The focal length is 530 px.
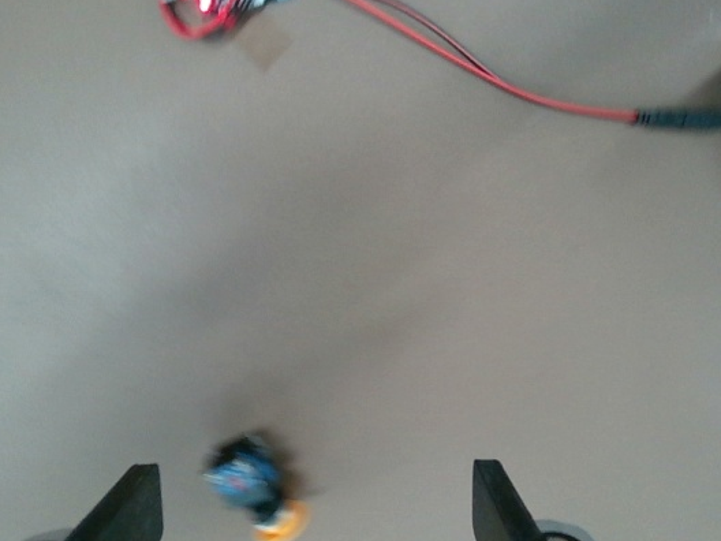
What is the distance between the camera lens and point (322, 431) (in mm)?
381

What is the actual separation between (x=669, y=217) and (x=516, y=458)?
0.647 ft

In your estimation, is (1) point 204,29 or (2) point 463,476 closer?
(1) point 204,29

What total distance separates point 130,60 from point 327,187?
12.3cm

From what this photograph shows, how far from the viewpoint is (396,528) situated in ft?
1.38

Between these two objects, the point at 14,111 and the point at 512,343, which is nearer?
the point at 14,111

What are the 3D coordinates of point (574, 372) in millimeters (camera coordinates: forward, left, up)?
(354, -143, -68)

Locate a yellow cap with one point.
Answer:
[283,526]

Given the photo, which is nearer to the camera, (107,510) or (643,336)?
(107,510)

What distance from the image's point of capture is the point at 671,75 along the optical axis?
0.27 m

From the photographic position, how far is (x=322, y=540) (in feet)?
1.41

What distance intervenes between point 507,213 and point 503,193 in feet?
0.04

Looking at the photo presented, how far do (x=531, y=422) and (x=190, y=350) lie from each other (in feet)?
0.79

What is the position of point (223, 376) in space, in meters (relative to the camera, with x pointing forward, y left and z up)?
(0.361, 0.094, -0.073)

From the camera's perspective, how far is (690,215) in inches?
12.01

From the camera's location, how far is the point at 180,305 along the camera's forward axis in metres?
0.34

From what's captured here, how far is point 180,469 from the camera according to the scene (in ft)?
1.31

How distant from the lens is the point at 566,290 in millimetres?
328
